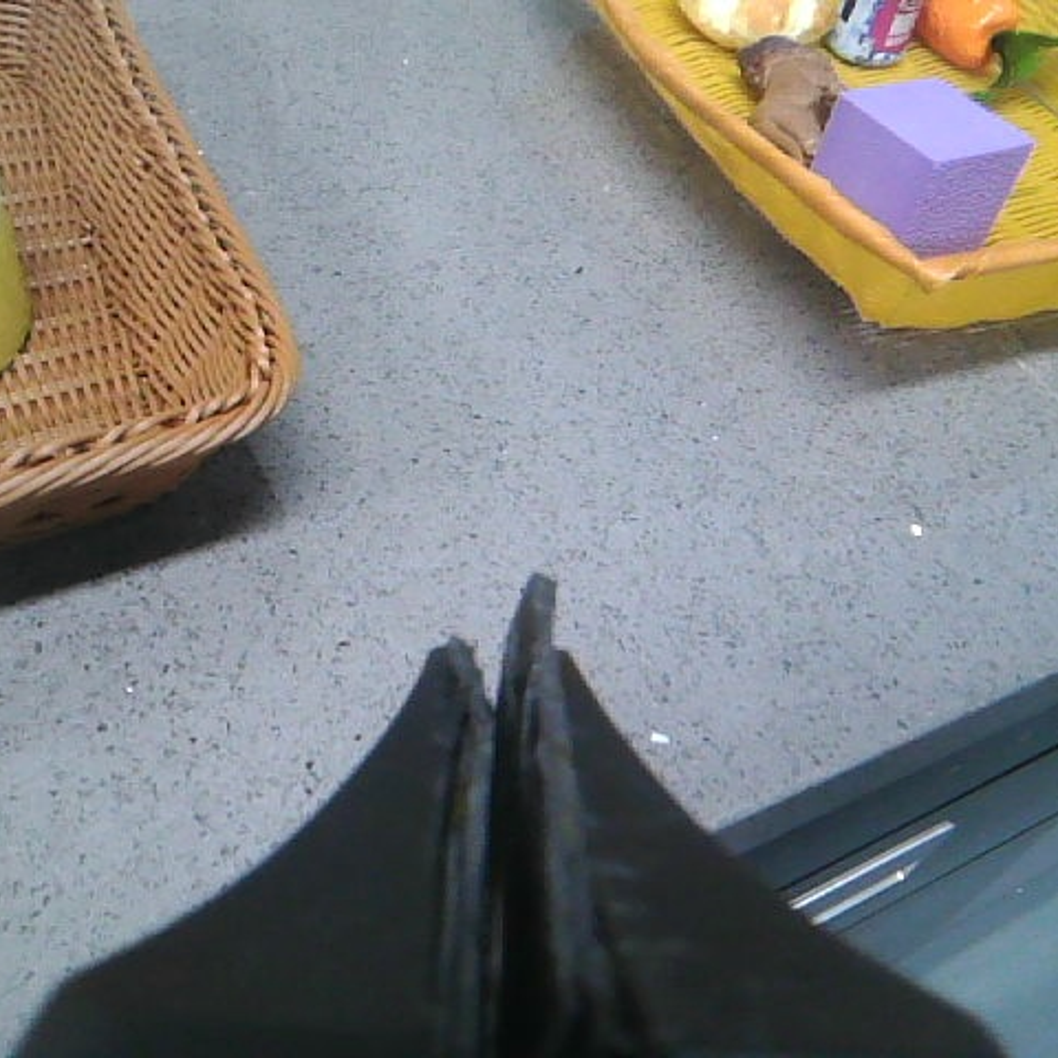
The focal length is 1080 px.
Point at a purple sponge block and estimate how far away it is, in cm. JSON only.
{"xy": [909, 148], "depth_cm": 43.2}
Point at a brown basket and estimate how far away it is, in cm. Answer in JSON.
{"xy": [159, 353], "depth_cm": 38.6}
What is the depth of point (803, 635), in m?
0.361
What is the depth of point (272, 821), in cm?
30.0
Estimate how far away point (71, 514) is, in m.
0.324
